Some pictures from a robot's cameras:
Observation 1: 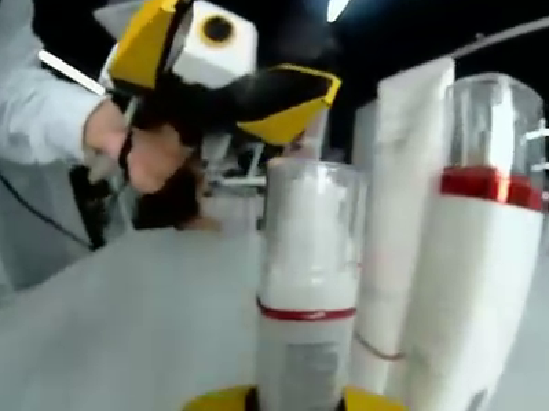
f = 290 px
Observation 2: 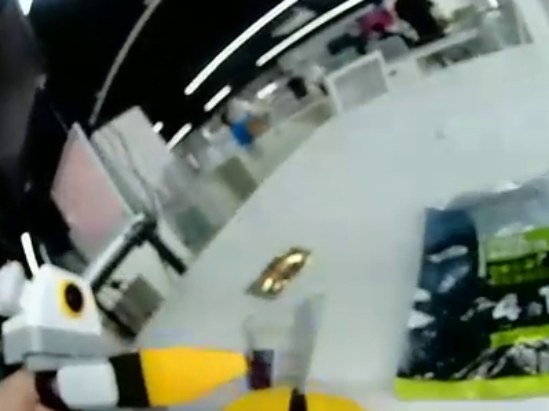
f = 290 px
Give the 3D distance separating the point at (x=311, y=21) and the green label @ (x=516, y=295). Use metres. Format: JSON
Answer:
{"estimate_m": 5.527}
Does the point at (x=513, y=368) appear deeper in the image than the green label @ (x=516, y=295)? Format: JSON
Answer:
{"estimate": false}
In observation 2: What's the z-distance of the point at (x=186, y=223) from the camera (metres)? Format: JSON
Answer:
{"estimate_m": 3.897}
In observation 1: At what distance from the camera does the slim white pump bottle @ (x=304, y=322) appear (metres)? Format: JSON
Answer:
{"estimate_m": 0.075}
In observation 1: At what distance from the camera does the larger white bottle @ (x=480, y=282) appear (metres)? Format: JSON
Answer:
{"estimate_m": 0.079}
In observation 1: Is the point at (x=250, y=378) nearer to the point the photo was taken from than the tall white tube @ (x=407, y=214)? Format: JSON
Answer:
{"estimate": false}
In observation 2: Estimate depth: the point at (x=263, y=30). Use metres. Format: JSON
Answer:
{"estimate_m": 4.566}
